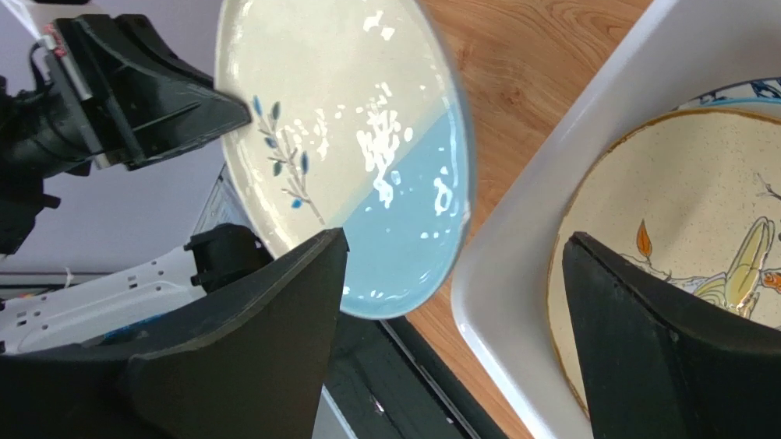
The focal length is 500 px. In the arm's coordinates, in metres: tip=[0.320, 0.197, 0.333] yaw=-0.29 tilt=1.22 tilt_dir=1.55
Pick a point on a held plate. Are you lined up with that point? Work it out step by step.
Held plate: pixel (348, 123)
Going straight down, the gripper lands at: (692, 279)
Offset right in the image ~ -0.101 m
Offset up in the image ~ 0.073 m
Image right, in the arm's axes = (cos(yaw), sin(yaw)) = (cos(-0.29), sin(-0.29)) = (0.958, -0.286)
Image up, in the arm's axes = (-sin(yaw), cos(yaw)) = (0.286, 0.958)
Move = offset right * image right + offset up * image up = -0.101 * (0.958, -0.286) + 0.073 * (0.286, 0.958) = (-0.076, 0.099) m
New position = tip + move = (0.320, 0.197) + (-0.076, 0.099) = (0.244, 0.296) m
Distance to move = sqrt((-0.076)**2 + 0.099**2) = 0.125 m
Lined up (within 0.02 m)? 0.125 >= 0.02, so no
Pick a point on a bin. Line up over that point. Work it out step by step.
Bin: pixel (511, 286)
Going straight down, the gripper lands at: (692, 279)
Offset right in the image ~ -0.089 m
Offset up in the image ~ -0.007 m
Image right, in the arm's axes = (cos(yaw), sin(yaw)) = (cos(-0.29), sin(-0.29)) = (0.958, -0.286)
Image up, in the arm's axes = (-sin(yaw), cos(yaw)) = (0.286, 0.958)
Move = offset right * image right + offset up * image up = -0.089 * (0.958, -0.286) + (-0.007) * (0.286, 0.958) = (-0.087, 0.019) m
New position = tip + move = (0.320, 0.197) + (-0.087, 0.019) = (0.233, 0.216) m
Distance to move = sqrt((-0.087)**2 + 0.019**2) = 0.089 m
Lined up before moving (within 0.02 m)? 0.089 >= 0.02, so no
